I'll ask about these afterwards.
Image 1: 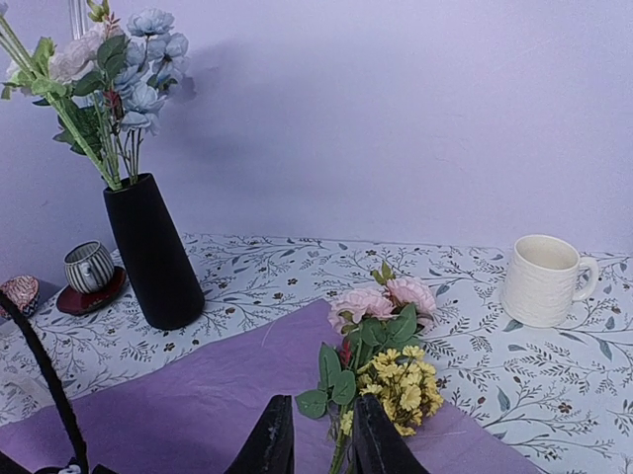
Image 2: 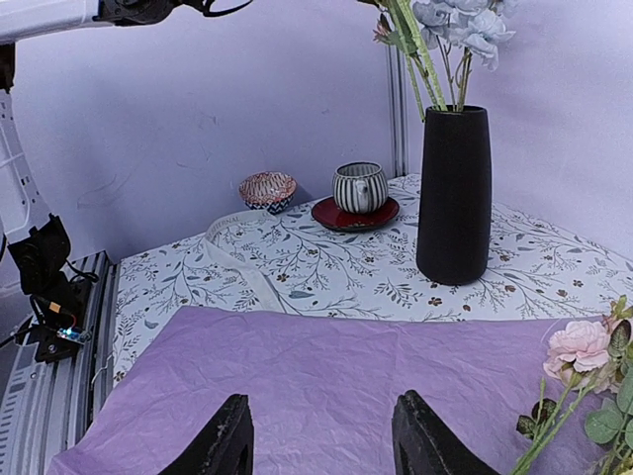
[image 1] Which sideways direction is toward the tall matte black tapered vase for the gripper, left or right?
Left.

